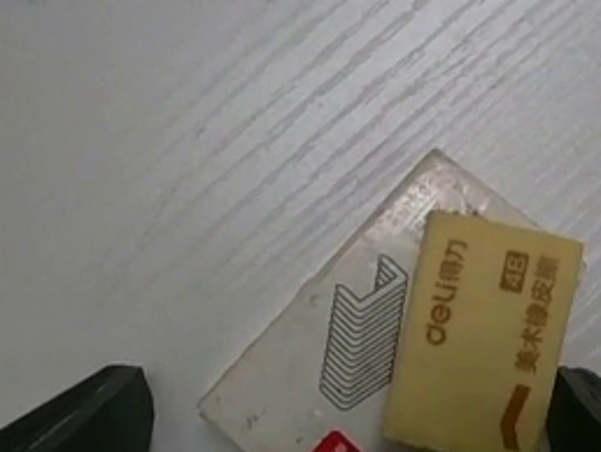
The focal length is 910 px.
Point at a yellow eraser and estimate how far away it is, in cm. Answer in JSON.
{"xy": [497, 285], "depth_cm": 12.7}
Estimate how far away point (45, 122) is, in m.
0.152
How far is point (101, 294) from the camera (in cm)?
15.1
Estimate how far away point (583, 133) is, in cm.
15.1
